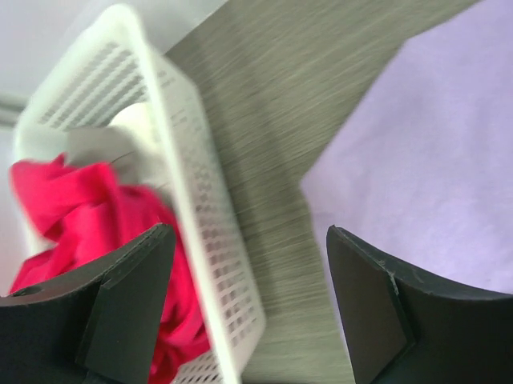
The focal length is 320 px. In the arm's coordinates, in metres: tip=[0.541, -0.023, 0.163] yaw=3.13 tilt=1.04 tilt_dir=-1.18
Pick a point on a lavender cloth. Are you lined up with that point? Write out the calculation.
Lavender cloth: pixel (414, 178)
Spot straight below the gripper: (343, 219)
Error right in the image ≈ 0.056 m
Error up in the image ≈ 0.034 m
Image right, in the arm's axes = (cos(yaw), sin(yaw)) = (cos(3.13), sin(3.13)) = (-1.000, 0.012)
Image up, in the arm's axes = (-sin(yaw), cos(yaw)) = (-0.012, -1.000)
Move = error right × image right + error up × image up = 0.056 × (-1.000, 0.012) + 0.034 × (-0.012, -1.000) = (-0.056, -0.033) m
Target = tip + move = (0.541, -0.023) + (-0.056, -0.033) = (0.485, -0.056) m
Distance to move = √((-0.056)² + (-0.033)²) = 0.065 m
Lined up (within 0.02 m)? 0.065 ≥ 0.02, so no
